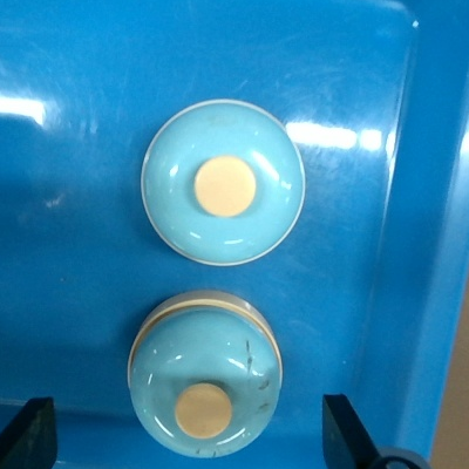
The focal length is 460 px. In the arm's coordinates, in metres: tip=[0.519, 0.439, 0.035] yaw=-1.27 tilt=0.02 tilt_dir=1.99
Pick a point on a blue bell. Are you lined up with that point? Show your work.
Blue bell: pixel (205, 391)
Spot straight below the gripper: (188, 403)
Offset right in the picture ≈ 0.007 m
Offset up in the picture ≈ 0.008 m
Picture right, in the arm's axes = (cos(yaw), sin(yaw)) = (cos(-1.27), sin(-1.27)) = (0.296, -0.955)
Picture up, in the arm's axes = (-sin(yaw), cos(yaw)) = (0.955, 0.296)
Move = offset right × picture right + offset up × picture up = 0.007 × (0.296, -0.955) + 0.008 × (0.955, 0.296) = (0.010, -0.004) m
Target = tip + move = (0.519, 0.439) + (0.010, -0.004) = (0.529, 0.435) m
Length of the move = √(0.010² + (-0.004)²) = 0.011 m
Lined up (within 0.02 m)? 0.011 < 0.02, so yes
